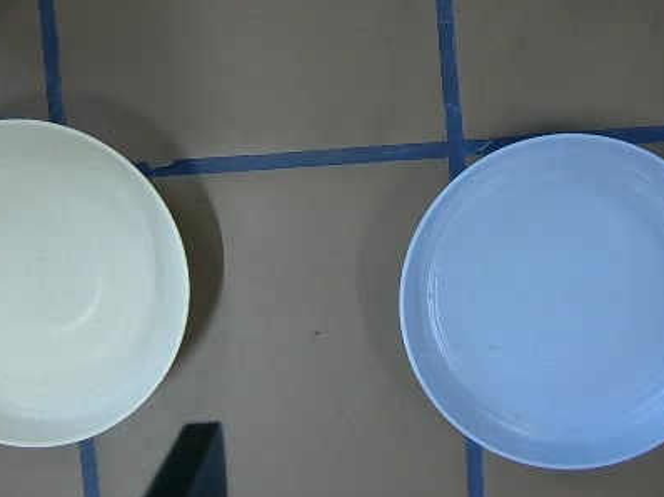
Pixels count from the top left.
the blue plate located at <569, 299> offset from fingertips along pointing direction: 0.309 metres
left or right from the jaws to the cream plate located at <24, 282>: left
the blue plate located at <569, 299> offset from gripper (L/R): right by 0.091 metres
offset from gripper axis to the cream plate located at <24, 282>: left by 0.247 metres, down by 0.057 metres
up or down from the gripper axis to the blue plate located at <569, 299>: down
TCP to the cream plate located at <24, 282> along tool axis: 0.319 metres
